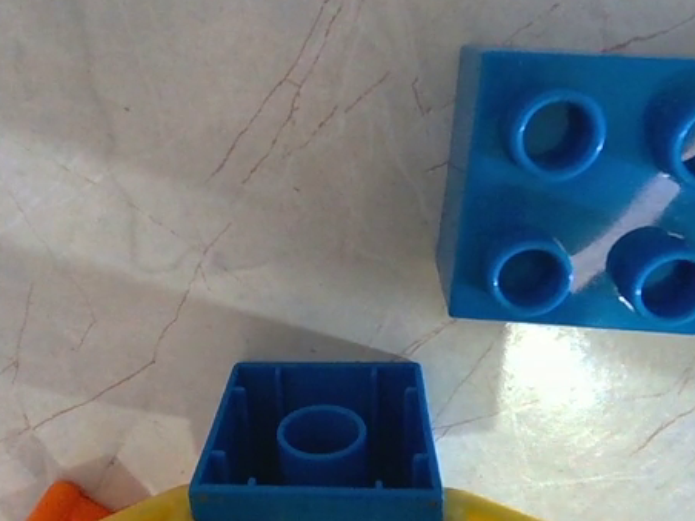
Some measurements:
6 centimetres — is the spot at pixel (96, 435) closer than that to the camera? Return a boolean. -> false
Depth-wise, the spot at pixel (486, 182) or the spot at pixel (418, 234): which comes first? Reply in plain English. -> The spot at pixel (486, 182) is closer.
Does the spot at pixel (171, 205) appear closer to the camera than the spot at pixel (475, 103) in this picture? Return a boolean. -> false
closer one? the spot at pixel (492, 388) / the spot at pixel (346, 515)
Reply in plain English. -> The spot at pixel (346, 515) is in front.
